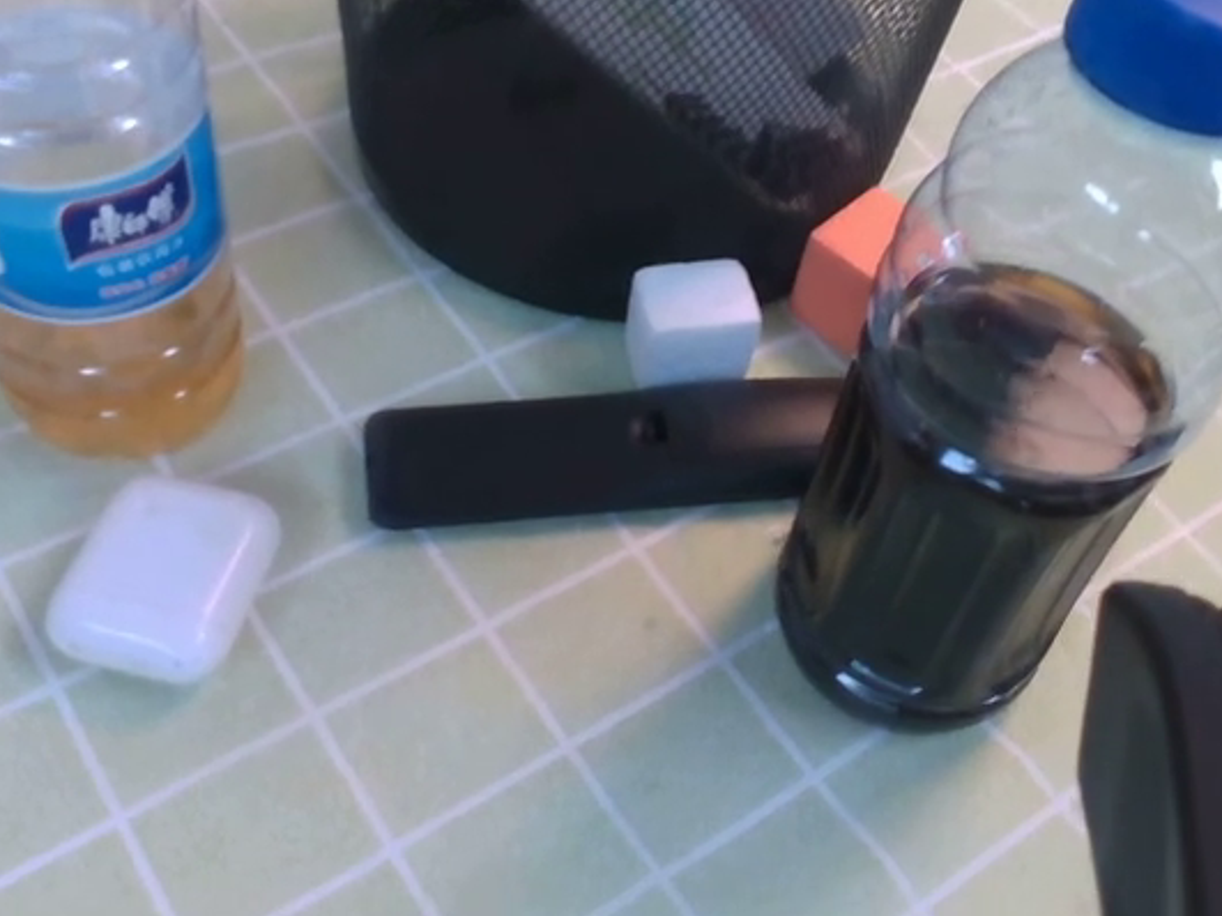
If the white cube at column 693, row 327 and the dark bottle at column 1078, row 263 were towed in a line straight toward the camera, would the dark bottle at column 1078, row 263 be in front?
Yes.
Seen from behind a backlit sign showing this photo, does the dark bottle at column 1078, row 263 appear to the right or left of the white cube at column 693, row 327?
Left.
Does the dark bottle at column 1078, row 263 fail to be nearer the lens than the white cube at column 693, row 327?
No.
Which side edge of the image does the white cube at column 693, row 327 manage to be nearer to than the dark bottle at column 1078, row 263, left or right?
Left.
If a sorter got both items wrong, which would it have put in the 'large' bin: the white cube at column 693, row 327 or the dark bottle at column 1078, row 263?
The white cube.
